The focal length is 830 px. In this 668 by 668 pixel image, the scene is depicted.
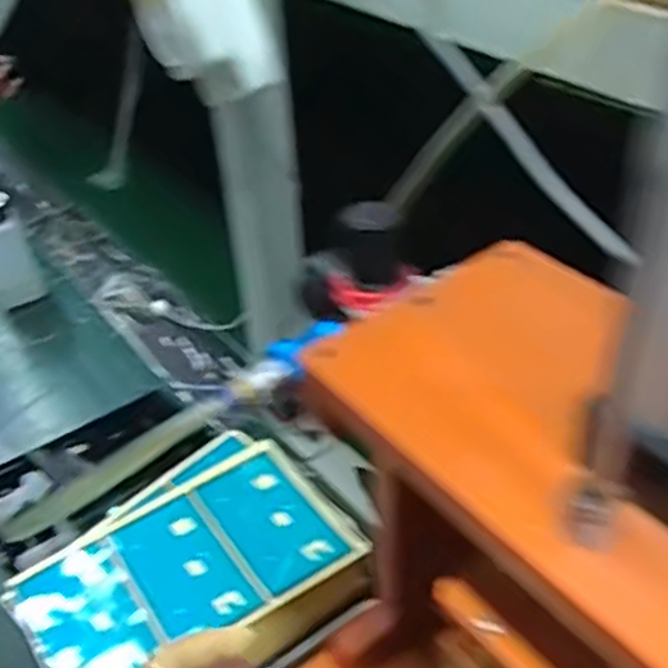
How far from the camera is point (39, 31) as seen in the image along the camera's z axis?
1.153 m

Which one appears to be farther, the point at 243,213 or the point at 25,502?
the point at 25,502

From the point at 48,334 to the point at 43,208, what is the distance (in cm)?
30.1

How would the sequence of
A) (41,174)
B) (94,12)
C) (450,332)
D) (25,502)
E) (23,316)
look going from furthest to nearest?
(41,174) → (94,12) → (23,316) → (25,502) → (450,332)

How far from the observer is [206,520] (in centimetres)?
64.4

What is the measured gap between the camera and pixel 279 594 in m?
0.583

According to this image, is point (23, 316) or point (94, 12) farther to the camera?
point (94, 12)

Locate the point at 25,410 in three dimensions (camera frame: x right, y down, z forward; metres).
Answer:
(-0.319, 0.079, 0.843)

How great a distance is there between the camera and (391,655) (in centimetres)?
46.2

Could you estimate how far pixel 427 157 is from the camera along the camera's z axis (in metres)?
0.449

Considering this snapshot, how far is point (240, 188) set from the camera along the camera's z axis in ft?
2.122

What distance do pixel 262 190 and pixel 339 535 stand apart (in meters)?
0.273

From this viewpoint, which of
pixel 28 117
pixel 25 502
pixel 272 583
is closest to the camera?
pixel 272 583

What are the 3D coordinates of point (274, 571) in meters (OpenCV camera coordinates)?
(-0.044, 0.173, 0.600)

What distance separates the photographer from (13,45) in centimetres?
116.6

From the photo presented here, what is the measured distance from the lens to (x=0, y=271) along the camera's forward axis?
1.083 m

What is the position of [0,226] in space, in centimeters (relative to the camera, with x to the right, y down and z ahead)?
(-39.4, -12.7, 96.8)

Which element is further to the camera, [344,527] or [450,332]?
[344,527]

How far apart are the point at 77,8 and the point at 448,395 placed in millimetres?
1057

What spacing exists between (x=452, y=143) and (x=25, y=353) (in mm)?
671

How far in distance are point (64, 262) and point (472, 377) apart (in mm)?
844

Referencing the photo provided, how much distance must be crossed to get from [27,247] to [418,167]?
0.833 m

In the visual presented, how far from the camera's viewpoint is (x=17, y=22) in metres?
1.121
